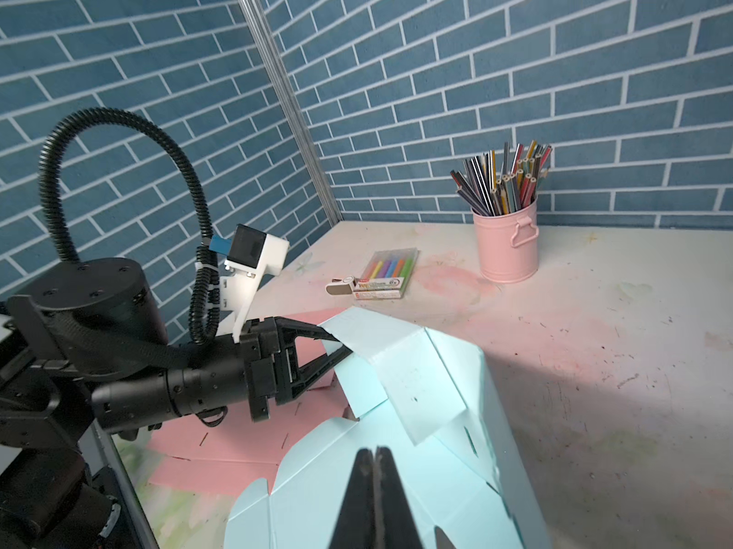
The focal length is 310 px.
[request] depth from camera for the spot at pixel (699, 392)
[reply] 29.6 cm
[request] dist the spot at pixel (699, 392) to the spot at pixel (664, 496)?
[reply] 11.5 cm
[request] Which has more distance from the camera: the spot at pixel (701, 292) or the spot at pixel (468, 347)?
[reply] The spot at pixel (701, 292)
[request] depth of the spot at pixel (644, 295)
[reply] 40.4 cm
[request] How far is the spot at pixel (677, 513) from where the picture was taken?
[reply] 23.5 cm
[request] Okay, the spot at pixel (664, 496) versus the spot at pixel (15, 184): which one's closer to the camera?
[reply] The spot at pixel (664, 496)
